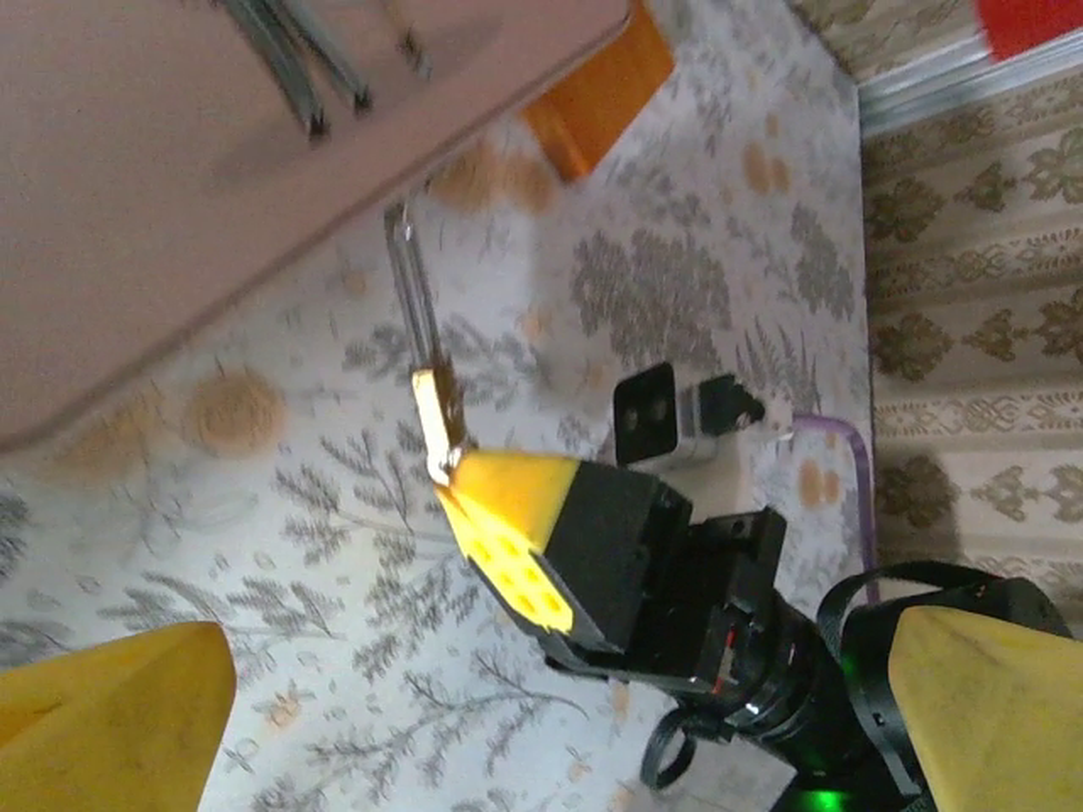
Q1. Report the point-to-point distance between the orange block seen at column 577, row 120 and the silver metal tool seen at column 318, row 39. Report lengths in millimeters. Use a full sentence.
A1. The silver metal tool seen at column 318, row 39 lies at a distance from the orange block seen at column 577, row 120 of about 190 mm.

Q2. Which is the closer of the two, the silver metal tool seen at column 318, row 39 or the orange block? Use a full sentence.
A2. Between the silver metal tool seen at column 318, row 39 and the orange block, the lens is nearest to the silver metal tool.

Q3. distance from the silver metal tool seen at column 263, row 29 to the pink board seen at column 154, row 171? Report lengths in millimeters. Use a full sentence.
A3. The segment joining the silver metal tool seen at column 263, row 29 and the pink board seen at column 154, row 171 has a length of 42 mm.

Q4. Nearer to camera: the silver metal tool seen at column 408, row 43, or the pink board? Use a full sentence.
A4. Between the silver metal tool seen at column 408, row 43 and the pink board, the one closer to the camera is the pink board.

